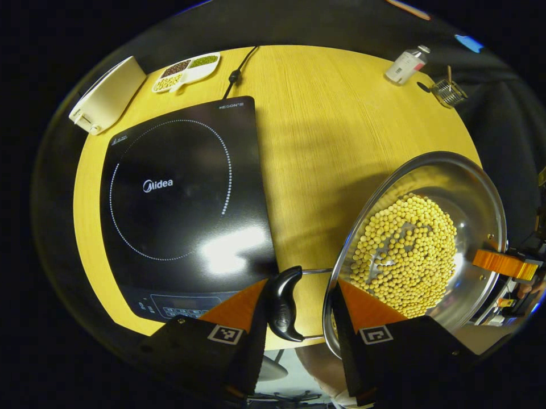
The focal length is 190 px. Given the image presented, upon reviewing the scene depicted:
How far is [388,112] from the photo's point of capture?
0.734 ft

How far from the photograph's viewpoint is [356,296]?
0.100 metres

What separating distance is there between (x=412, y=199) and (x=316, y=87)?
9.09 inches

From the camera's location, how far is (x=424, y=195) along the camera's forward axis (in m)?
0.159

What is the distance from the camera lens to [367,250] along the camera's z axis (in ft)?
0.558

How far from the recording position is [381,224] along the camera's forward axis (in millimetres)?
172

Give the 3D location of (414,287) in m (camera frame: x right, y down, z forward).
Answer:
(0.169, 0.118, 0.149)

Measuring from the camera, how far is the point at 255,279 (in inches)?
5.97

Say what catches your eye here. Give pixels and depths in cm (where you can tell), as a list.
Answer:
- induction cooktop (182, 199)
- pot (421, 238): 16.1 cm
- worktop (313, 136)

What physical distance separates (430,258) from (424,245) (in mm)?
25

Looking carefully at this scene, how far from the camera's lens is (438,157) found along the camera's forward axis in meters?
0.113

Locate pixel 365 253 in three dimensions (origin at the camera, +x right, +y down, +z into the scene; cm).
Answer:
(9.8, 6.1, 17.0)

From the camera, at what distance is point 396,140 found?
0.216 m

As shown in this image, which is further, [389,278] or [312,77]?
[312,77]

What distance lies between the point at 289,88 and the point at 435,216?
29.1 cm

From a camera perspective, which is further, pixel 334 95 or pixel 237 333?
pixel 334 95

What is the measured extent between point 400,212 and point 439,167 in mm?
76

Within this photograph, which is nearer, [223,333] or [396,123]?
[223,333]
